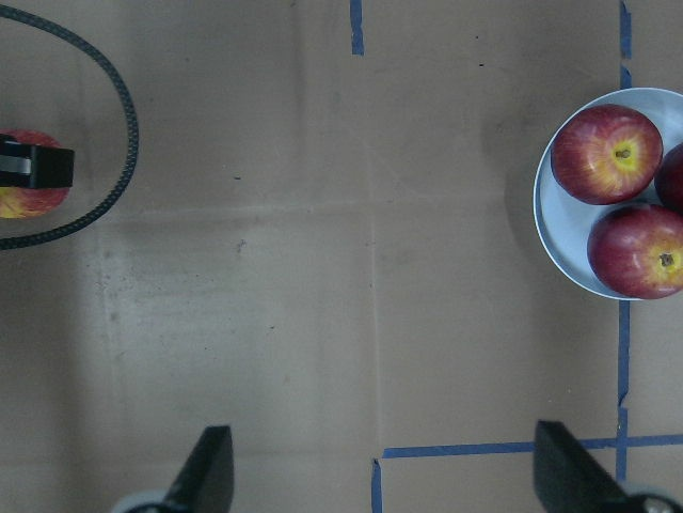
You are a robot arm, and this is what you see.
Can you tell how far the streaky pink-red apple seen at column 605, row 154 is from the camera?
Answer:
372 mm
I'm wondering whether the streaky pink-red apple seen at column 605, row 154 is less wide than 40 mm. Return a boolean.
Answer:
false
